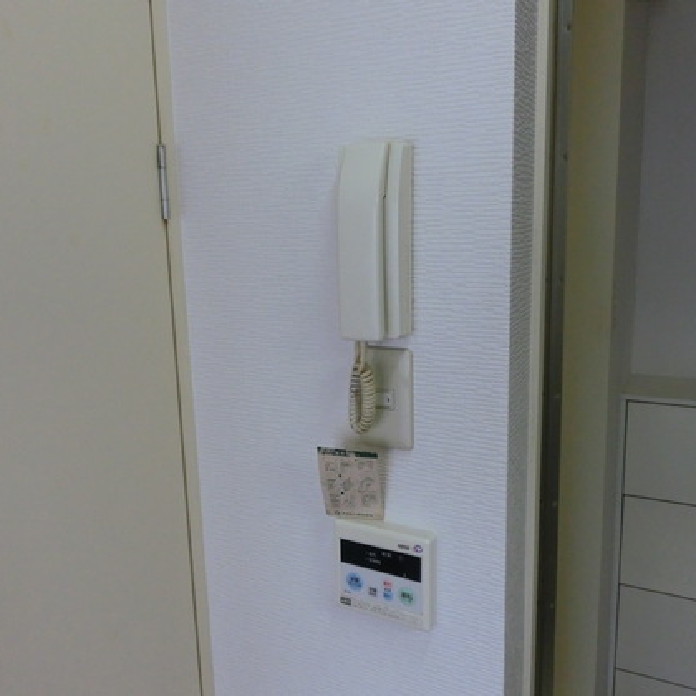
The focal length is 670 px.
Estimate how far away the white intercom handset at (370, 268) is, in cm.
74.5
